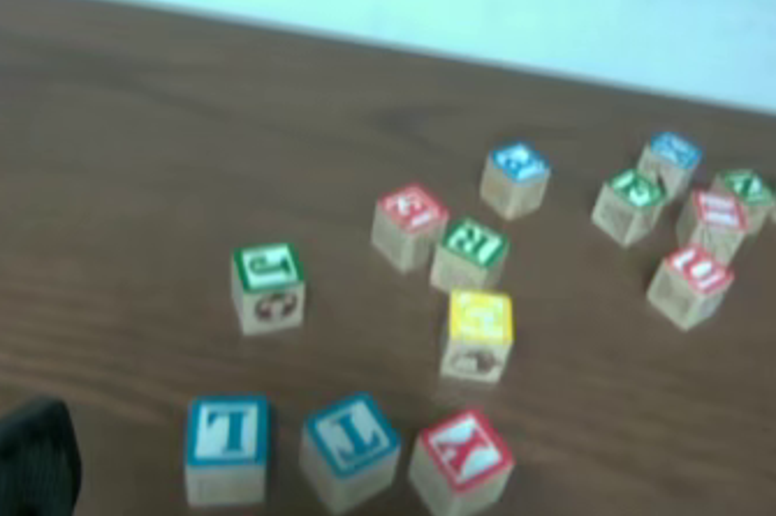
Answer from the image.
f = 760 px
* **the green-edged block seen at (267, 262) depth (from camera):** 366 millimeters
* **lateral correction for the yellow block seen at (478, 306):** right
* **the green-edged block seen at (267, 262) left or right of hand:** left
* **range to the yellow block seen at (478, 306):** 365 millimeters
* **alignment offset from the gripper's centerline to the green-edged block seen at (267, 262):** 81 millimeters left, 125 millimeters down
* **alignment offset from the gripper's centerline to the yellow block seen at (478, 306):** 22 millimeters right, 144 millimeters down
